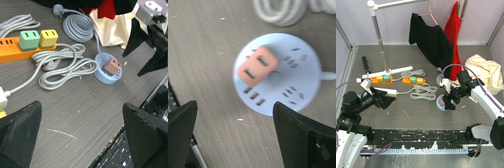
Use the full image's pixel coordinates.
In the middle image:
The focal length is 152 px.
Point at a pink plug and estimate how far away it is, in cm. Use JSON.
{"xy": [257, 66], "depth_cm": 14.8}
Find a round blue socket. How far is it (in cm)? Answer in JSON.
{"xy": [297, 80], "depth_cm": 18.8}
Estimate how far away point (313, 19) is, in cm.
19.2
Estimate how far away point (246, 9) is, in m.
0.21
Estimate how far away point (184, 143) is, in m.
0.12
